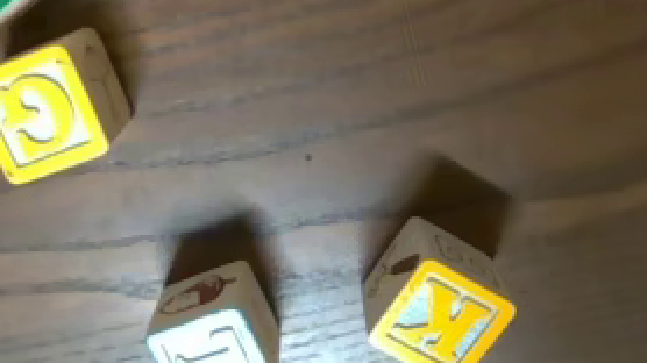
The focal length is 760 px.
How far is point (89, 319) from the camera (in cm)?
24.9
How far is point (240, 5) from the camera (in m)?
0.21
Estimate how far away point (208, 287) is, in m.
0.23
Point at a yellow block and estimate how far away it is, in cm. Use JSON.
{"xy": [445, 322], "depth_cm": 20.5}
